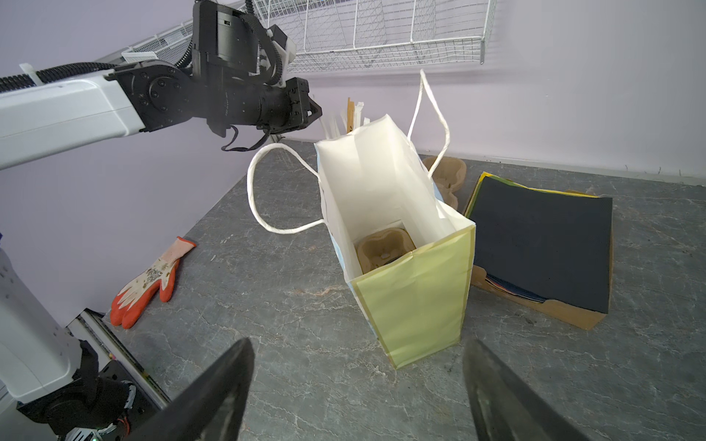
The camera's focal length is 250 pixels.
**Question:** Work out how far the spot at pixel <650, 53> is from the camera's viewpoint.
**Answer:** 0.404 metres

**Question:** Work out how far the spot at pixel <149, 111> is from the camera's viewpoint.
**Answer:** 0.269 metres

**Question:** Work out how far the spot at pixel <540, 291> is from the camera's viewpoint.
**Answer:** 0.360 metres

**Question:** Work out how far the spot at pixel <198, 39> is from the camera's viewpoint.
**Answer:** 0.269 metres

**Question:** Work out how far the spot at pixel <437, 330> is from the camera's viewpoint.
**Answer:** 0.312 metres

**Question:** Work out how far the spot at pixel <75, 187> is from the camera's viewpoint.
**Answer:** 0.566 metres

